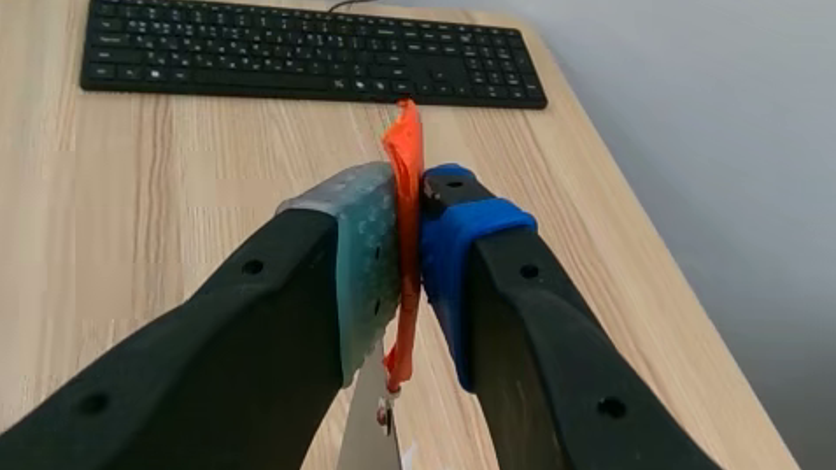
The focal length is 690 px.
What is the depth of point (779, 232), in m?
0.818
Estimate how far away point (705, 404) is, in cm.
49.9
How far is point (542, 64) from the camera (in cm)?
74.5
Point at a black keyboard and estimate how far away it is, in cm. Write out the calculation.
Pixel: (165, 46)
Edge pixels: (86, 41), (530, 60)
Size in pixels = √((530 - 86)² + (60 - 41)²) = 444 px
True size ≈ 40.5 cm
Distance from the camera = focal length × true size / size in pixels = 690 × 40.5 / 444 = 62.9 cm
